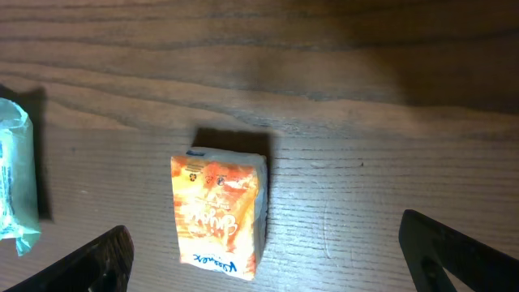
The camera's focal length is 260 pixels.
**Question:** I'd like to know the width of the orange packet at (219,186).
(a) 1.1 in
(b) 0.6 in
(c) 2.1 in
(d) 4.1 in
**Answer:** (c) 2.1 in

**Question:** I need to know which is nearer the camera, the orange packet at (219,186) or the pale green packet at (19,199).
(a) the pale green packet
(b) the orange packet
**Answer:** (b) the orange packet

